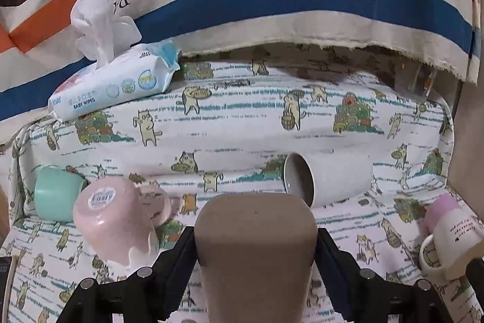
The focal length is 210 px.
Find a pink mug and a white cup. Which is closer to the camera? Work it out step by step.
Pink mug: at (112, 218), depth ≈ 16.2 cm
White cup: at (323, 179), depth ≈ 24.3 cm
Comparison: 16.2 < 24.3
Closer to the camera: pink mug
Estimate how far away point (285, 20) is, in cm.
23.0
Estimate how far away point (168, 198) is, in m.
0.26
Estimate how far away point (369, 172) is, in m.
0.27
